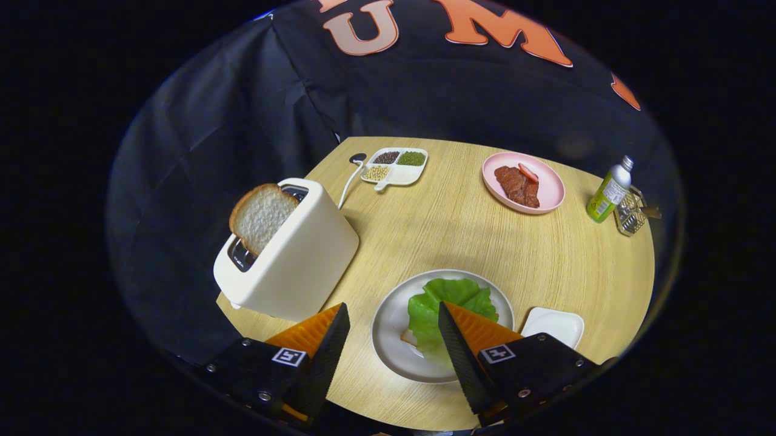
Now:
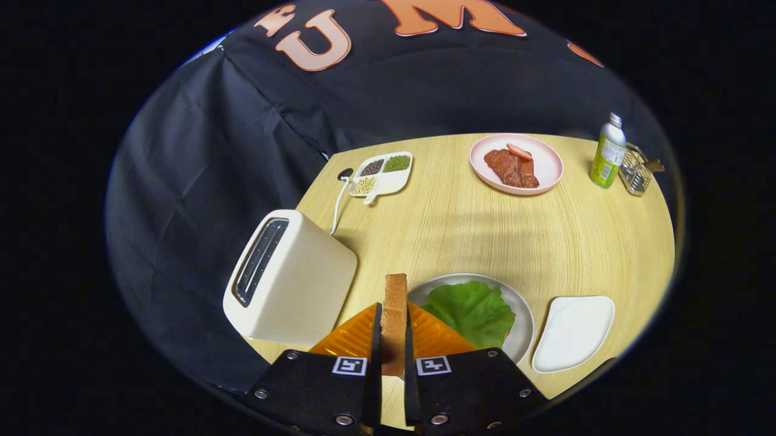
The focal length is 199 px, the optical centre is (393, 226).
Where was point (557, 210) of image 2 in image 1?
[550, 232]
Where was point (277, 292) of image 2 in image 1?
[281, 260]
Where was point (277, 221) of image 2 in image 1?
[292, 189]
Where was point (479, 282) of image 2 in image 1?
[471, 281]
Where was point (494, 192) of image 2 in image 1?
[497, 204]
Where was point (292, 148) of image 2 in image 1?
[308, 124]
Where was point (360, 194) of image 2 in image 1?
[371, 180]
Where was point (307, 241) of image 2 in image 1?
[320, 213]
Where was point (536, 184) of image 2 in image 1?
[536, 205]
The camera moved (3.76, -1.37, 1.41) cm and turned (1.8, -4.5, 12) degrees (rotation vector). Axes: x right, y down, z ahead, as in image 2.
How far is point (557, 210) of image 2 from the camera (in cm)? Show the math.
In image 1: (550, 232)
Lens distortion: too large to triangulate
Depth ≈ 25.8 cm
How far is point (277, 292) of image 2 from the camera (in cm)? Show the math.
In image 1: (281, 260)
Lens distortion: too large to triangulate
Depth ≈ 19.4 cm
